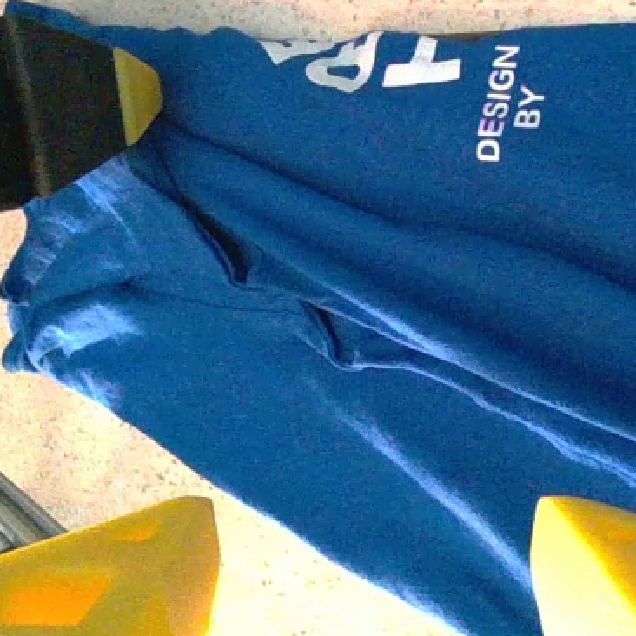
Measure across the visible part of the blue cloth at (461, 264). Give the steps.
True size ≈ 20.0 cm
Opposite edges: (456, 626), (465, 41)
Size in pixels = sqrt((465 - 456)^2 + (626 - 41)^2) = 585 px
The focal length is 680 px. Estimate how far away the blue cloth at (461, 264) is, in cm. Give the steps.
Depth = focal length * true size / size in pixels = 680 * 20.0 / 585 = 23.2 cm
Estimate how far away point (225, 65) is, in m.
0.260
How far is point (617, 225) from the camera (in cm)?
19.0
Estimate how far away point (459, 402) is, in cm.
23.2
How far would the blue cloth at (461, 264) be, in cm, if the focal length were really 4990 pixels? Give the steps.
Depth = focal length * true size / size in pixels = 4990 * 20.0 / 585 = 170.6 cm
